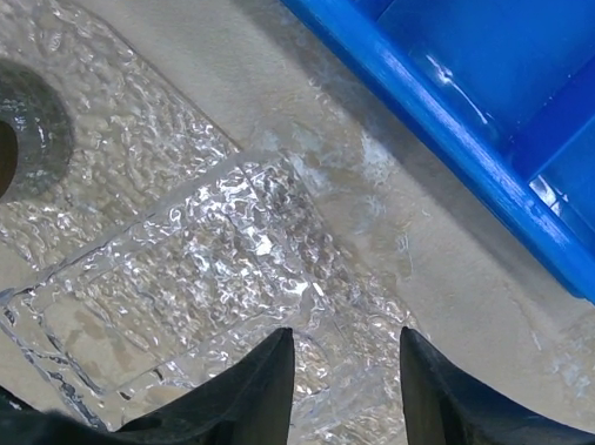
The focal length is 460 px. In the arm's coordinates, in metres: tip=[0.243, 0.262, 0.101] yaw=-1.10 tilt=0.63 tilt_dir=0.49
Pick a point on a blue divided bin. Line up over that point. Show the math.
Blue divided bin: at (567, 103)
Spot straight below the gripper: (349, 272)
Offset right in the picture: about 0.087 m
Offset up in the picture: about 0.078 m
Picture right, in the arm's axes = (cos(yaw), sin(yaw)) = (cos(-1.10), sin(-1.10)) = (0.454, -0.891)
Picture up, in the arm's axes = (-sin(yaw), cos(yaw)) = (0.891, 0.454)
Move = offset right * picture right + offset up * picture up = 0.087 * (0.454, -0.891) + 0.078 * (0.891, 0.454) = (0.109, -0.042) m
Goal = tip + move = (0.243, 0.262) + (0.109, -0.042) = (0.352, 0.220) m
Length of the move = sqrt(0.109^2 + (-0.042)^2) = 0.117 m
Already lined up (within 0.02 m)? 0.117 >= 0.02, so no
